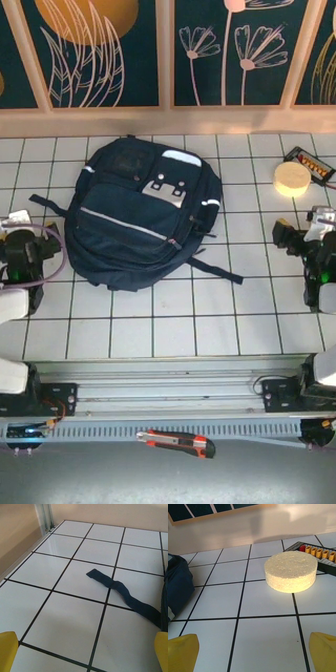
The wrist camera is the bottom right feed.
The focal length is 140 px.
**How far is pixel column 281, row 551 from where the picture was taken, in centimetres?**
around 38.7 centimetres

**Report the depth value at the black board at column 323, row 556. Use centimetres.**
around 29.8 centimetres

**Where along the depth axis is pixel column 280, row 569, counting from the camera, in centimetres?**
around 26.8 centimetres

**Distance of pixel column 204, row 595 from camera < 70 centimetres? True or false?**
true

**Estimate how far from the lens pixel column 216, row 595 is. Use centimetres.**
around 29.9 centimetres

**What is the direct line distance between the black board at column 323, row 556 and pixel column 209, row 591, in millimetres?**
around 263 millimetres

